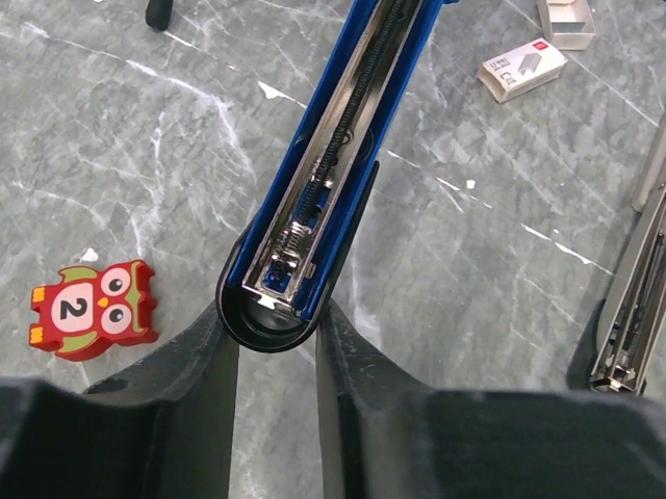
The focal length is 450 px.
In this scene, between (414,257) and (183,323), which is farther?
(414,257)

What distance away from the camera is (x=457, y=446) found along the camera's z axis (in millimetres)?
32

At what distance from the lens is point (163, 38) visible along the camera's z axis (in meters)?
0.364

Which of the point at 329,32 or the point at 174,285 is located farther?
the point at 329,32

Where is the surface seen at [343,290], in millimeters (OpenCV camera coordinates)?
(6, 25, 280)

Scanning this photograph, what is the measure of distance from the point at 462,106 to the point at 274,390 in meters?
0.241

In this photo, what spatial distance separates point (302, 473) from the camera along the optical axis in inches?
9.39

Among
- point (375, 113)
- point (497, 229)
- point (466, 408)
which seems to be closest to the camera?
point (466, 408)

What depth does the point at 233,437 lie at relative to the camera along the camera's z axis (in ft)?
0.293

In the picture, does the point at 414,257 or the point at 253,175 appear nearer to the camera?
the point at 414,257

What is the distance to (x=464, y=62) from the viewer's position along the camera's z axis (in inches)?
14.02

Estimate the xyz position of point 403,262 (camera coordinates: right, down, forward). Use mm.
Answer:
(44, 8, 288)

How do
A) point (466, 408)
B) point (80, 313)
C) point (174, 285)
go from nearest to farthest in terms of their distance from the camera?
point (466, 408) < point (80, 313) < point (174, 285)

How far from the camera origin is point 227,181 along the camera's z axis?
0.310 m

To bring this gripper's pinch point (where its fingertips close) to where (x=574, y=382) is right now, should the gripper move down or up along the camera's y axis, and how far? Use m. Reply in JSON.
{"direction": "down", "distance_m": 0.056}

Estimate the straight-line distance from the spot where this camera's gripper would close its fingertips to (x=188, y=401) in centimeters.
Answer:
8.3

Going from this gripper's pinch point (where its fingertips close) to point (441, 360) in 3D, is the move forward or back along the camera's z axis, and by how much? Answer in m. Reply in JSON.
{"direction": "forward", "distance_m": 0.117}

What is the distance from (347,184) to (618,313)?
0.204 metres

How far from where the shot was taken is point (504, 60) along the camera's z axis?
1.098 feet

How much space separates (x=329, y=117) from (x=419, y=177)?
20.0 centimetres

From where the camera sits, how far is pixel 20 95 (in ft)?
1.111

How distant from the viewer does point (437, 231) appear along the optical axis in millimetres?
298

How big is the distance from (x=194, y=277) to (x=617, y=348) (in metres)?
0.241

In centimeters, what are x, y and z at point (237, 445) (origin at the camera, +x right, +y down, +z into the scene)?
(-2.1, 4.3, 9.6)

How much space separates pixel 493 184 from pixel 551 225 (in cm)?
4.4

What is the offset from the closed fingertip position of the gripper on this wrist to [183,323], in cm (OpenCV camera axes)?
(-7.4, 2.7, 12.1)

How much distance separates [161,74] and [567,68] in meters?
0.315
